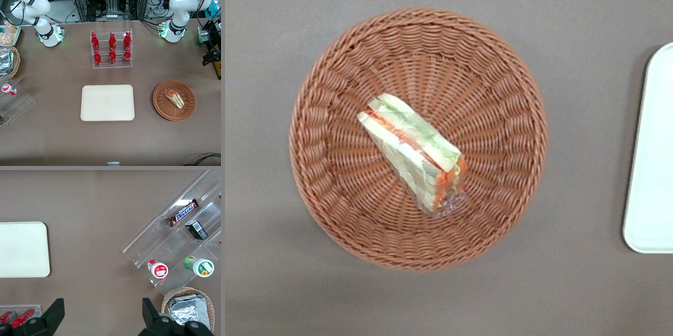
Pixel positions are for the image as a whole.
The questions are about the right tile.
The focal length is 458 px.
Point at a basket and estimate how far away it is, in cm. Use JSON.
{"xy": [509, 77], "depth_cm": 51.6}
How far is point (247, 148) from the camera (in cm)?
56.6
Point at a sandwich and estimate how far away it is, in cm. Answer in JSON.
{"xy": [413, 151], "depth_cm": 46.6}
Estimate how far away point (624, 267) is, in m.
0.624
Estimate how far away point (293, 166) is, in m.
0.517
